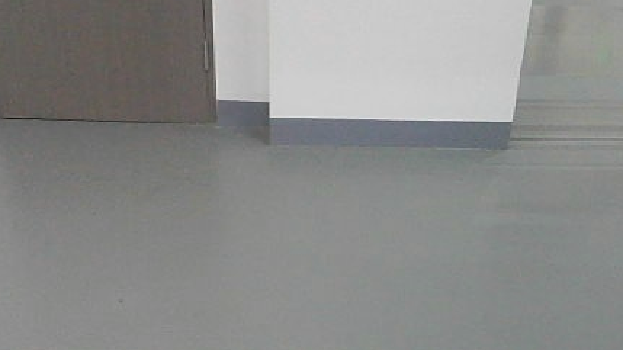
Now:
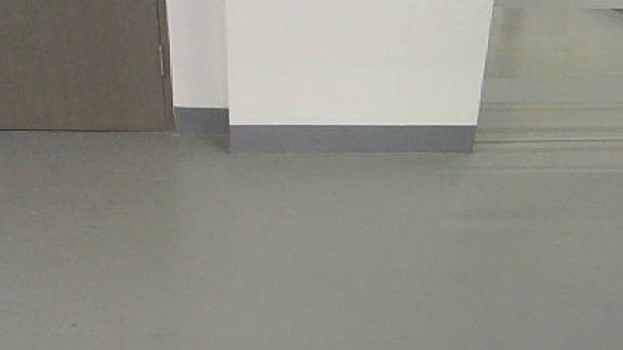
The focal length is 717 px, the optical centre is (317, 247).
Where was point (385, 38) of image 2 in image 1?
[423, 35]
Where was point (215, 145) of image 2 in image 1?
[256, 137]
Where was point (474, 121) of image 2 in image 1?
[509, 118]
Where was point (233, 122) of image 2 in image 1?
[273, 115]
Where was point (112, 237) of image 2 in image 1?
[156, 221]
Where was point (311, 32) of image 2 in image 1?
[351, 29]
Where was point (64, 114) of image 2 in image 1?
[112, 105]
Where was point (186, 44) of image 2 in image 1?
[230, 39]
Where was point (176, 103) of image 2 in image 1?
[219, 97]
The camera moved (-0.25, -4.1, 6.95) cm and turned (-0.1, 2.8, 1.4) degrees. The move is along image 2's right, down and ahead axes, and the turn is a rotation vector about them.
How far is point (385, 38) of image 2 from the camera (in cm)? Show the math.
Match in image 1: (423, 35)
Lens distortion: small
Without the rotation = (423, 35) rotated by (0.1, -2.8, -1.4) degrees = (382, 33)
Parallax in y = 33 - 38 = -5 px, too small to triangulate
Depth ≈ 260.5 cm
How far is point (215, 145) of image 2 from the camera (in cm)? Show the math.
Match in image 1: (256, 137)
Lens distortion: small
Without the rotation = (256, 137) rotated by (0.1, -2.8, -1.4) degrees = (218, 137)
Parallax in y = 137 - 145 = -8 px, too small to triangulate
Depth ≈ 281.8 cm
